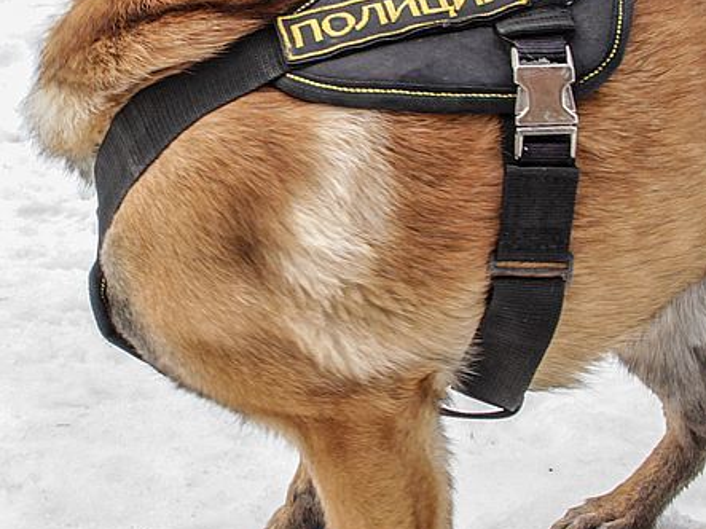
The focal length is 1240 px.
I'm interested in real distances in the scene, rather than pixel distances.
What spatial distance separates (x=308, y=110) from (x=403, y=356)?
1.44 feet

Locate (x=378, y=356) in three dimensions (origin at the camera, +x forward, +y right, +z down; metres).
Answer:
(2.05, 0.04, 0.15)

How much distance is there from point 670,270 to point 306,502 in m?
1.03

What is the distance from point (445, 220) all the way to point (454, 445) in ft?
4.60

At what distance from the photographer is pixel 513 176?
81.1 inches

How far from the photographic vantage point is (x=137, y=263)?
6.74ft

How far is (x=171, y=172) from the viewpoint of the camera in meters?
2.04

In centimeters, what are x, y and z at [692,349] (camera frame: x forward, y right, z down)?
(287, 80, 20)

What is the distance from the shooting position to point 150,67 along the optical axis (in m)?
2.13

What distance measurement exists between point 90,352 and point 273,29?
1935 millimetres

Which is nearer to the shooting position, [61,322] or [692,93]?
[692,93]

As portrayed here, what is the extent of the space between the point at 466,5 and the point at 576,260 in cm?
48

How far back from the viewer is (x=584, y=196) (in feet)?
6.98

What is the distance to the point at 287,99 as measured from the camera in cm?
207

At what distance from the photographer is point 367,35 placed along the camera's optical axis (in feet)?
6.77

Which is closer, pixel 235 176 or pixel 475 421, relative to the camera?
pixel 235 176

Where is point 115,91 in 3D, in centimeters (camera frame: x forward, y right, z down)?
(217, -41, -30)

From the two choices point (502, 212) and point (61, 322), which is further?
point (61, 322)

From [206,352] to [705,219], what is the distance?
0.95 m

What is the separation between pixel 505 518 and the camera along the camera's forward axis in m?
3.05

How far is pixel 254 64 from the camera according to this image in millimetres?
2077
